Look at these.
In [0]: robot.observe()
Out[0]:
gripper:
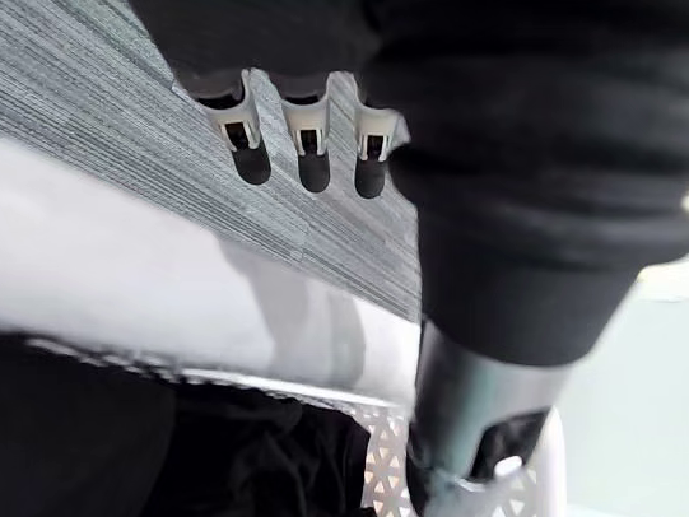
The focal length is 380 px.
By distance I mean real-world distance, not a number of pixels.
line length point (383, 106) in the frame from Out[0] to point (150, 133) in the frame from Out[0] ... 64.7 centimeters.
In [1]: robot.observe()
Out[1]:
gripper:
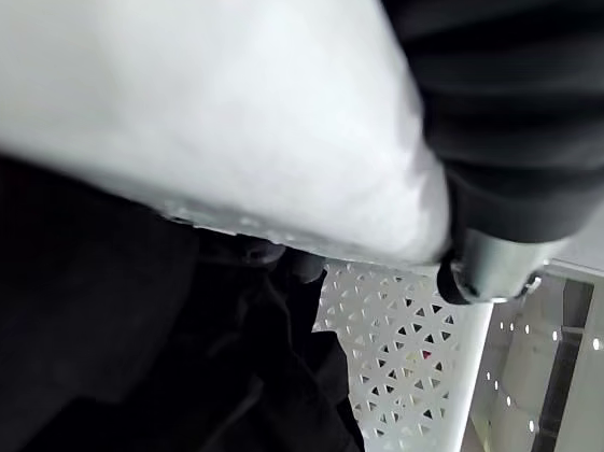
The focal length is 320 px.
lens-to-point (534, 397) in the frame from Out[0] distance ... 7.5 centimeters.
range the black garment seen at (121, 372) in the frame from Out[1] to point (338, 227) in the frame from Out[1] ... 6.4 centimeters.
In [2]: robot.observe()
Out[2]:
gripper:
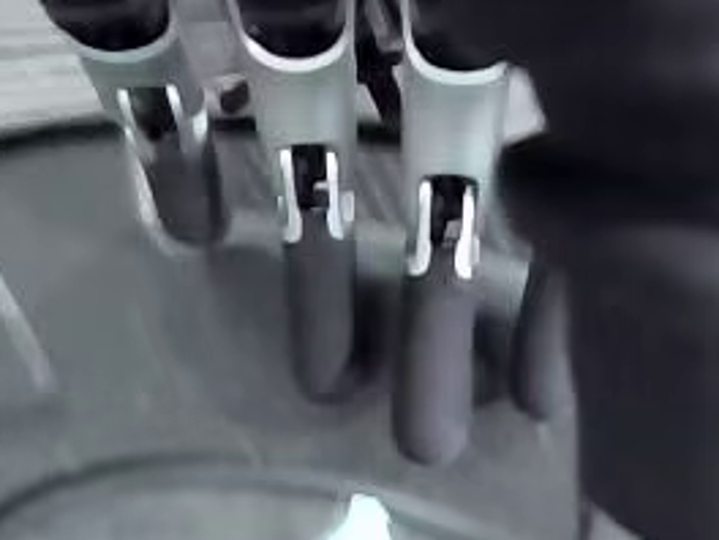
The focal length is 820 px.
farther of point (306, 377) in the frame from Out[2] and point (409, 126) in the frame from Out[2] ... Point (306, 377) in the frame from Out[2].
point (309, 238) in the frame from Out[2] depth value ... 15.3 centimeters.
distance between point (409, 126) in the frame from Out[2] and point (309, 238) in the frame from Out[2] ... 2.8 centimeters.
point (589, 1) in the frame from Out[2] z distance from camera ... 5.6 centimeters.
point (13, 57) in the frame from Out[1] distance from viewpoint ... 4.9 centimeters.
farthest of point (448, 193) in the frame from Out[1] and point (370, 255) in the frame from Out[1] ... Point (370, 255) in the frame from Out[1].
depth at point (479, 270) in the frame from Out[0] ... 6.2 centimeters.
